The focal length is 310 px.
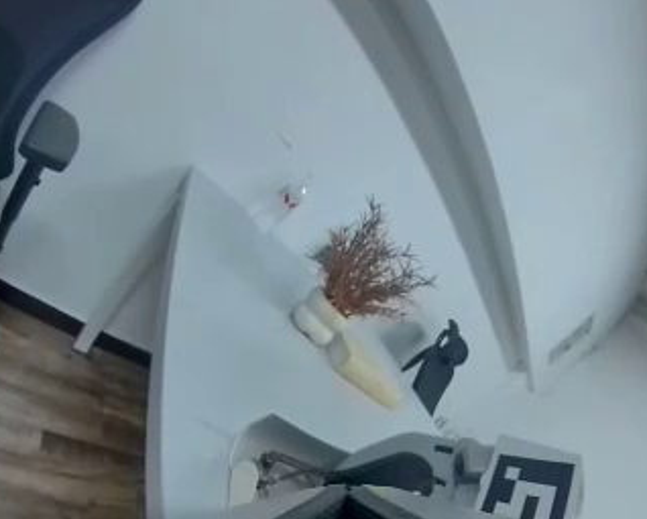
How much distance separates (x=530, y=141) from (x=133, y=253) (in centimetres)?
141.8

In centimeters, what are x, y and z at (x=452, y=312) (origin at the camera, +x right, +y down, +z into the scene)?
(73.3, 27.9, 164.3)

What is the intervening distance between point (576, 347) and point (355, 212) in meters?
2.77

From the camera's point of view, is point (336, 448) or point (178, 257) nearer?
point (336, 448)

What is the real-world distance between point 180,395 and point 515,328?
231.8cm

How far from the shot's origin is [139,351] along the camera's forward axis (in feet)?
3.60

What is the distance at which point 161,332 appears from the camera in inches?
10.97

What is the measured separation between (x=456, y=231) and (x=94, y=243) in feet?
4.54

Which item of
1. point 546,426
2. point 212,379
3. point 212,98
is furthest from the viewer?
point 546,426

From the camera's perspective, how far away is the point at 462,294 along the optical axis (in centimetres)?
159.0

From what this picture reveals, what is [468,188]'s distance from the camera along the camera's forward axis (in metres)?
1.24

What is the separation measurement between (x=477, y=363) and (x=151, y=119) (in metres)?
2.39

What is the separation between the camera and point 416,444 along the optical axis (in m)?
0.21

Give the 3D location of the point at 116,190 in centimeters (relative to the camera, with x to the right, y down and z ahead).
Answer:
(-58.5, -22.2, 81.8)

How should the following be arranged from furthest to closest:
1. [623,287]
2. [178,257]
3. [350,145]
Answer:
[623,287], [350,145], [178,257]

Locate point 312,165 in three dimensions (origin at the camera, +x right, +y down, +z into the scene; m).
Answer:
(-0.036, -0.298, 0.993)

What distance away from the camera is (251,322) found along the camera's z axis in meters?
0.44

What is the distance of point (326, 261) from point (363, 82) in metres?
0.66

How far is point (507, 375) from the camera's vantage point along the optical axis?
241.4 centimetres

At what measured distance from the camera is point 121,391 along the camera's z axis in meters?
0.95

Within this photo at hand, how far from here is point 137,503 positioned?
0.65 m

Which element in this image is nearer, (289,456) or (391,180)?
(289,456)

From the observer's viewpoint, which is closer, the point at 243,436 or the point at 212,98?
the point at 243,436
